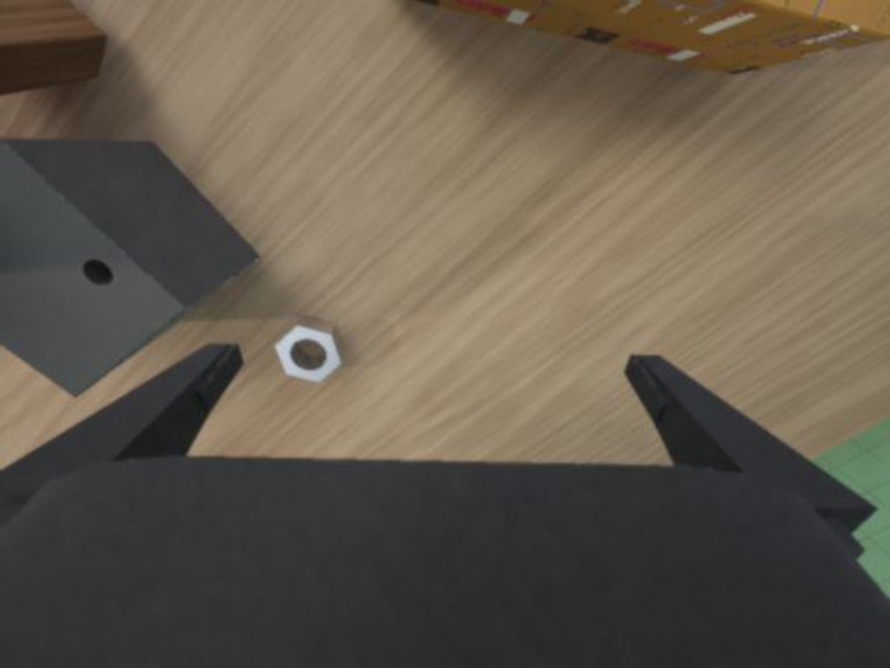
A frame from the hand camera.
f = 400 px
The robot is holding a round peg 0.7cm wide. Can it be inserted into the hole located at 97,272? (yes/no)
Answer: Yes
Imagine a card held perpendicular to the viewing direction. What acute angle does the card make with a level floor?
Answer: 25°
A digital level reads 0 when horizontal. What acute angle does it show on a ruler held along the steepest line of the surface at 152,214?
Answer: 90°
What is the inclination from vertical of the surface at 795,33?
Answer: 0°
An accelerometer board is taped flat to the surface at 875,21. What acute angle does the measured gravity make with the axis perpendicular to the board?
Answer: 1°
